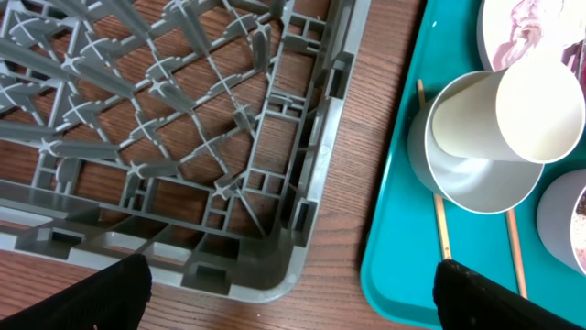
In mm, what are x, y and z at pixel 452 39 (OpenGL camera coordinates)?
(158, 125, -293)

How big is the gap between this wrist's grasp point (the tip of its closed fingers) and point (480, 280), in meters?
0.053

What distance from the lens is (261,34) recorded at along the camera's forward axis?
0.604ft

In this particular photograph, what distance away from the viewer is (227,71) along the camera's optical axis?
27.2cm

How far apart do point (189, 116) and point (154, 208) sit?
3.46 inches

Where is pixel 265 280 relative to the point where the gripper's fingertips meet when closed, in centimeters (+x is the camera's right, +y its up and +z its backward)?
(-1.7, -4.1, -9.9)

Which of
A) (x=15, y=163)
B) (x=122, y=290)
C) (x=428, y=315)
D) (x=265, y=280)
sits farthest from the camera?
(x=428, y=315)

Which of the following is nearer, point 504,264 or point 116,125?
point 116,125

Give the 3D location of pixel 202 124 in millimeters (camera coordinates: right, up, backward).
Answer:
(-83, 38, -272)

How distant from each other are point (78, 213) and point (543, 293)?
17.60 inches

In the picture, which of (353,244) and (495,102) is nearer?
(495,102)

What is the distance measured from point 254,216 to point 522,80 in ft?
0.744

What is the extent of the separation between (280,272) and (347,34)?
0.509ft

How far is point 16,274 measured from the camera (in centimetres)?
26.0

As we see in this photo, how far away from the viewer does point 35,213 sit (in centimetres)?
20.2

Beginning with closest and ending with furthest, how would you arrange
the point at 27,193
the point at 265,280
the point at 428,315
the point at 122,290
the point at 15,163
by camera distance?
the point at 122,290 < the point at 265,280 < the point at 27,193 < the point at 15,163 < the point at 428,315

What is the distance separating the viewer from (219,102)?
273mm

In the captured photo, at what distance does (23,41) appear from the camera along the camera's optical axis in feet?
0.772

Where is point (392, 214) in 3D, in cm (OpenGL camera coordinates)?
(9.6, -4.8, -29.2)

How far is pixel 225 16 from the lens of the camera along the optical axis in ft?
0.890

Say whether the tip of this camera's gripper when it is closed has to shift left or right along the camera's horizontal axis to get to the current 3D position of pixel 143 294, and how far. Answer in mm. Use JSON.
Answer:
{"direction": "left", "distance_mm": 46}

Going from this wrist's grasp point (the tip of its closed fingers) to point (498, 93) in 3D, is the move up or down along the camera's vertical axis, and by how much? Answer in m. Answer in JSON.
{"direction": "up", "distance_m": 0.082}

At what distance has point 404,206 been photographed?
0.293m

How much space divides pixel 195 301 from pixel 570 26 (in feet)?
1.519

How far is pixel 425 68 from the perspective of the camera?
0.291 metres

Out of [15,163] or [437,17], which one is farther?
[437,17]

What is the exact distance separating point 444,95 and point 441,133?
0.033m
